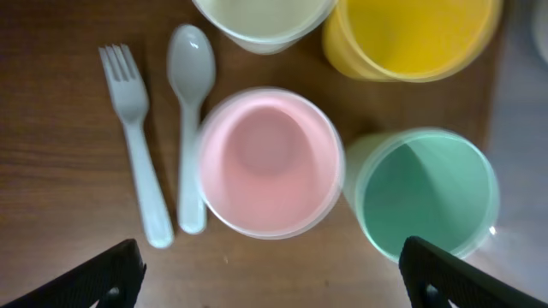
**If the camera panned left, would the green-lined cup at (421, 186)'s distance from the centre of the view grow?**
Yes

**Which way should the camera turn, left or right, for the yellow cup at (412, 41) to leave the frame before whatever is at the centre of the current view does?**
Left

